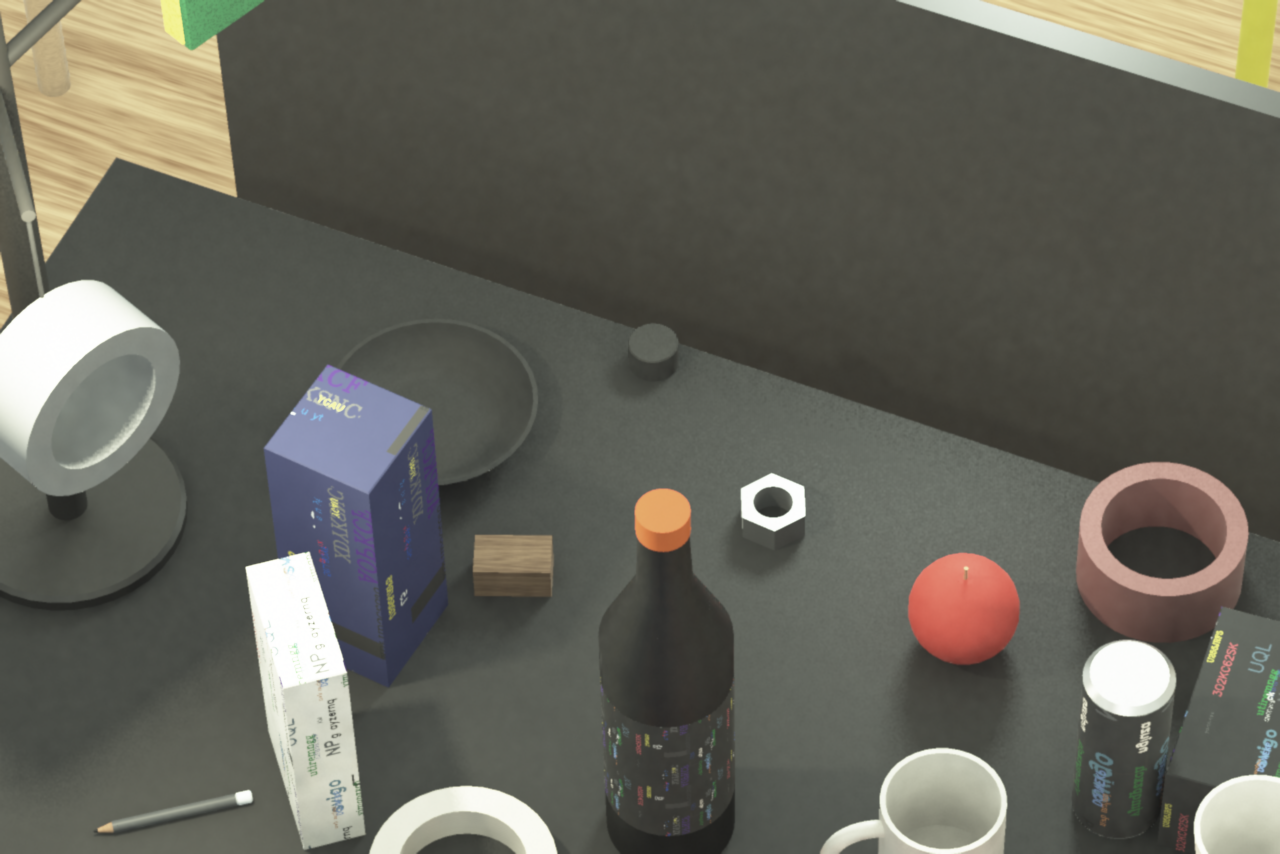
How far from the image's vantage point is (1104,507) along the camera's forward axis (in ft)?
9.733

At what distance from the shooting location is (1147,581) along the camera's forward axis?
2.931 meters

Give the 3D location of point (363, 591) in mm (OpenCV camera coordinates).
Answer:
(-163, 97, 2884)

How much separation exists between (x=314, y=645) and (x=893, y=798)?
1.144 ft

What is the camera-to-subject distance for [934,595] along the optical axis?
9.572ft

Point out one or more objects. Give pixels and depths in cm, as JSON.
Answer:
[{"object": "cylinder", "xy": [653, 352], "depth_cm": 308.4}, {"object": "pen", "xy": [177, 812], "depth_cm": 289.2}]

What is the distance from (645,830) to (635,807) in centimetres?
2.1

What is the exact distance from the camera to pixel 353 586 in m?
2.886

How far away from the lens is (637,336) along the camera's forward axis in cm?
309.2

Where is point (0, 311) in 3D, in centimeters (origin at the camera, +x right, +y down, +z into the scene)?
(-52.7, -9.5, 403.5)

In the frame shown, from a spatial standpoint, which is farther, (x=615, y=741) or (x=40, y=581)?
(x=40, y=581)

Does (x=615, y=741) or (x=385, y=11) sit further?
(x=385, y=11)

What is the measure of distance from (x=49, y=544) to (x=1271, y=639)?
29.44 inches

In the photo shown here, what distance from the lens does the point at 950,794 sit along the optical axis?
2852 mm

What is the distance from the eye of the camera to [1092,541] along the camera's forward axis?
2951 mm

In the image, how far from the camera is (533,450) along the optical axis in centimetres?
306.3

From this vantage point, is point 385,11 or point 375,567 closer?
point 375,567

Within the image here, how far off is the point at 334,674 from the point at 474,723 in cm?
19.7
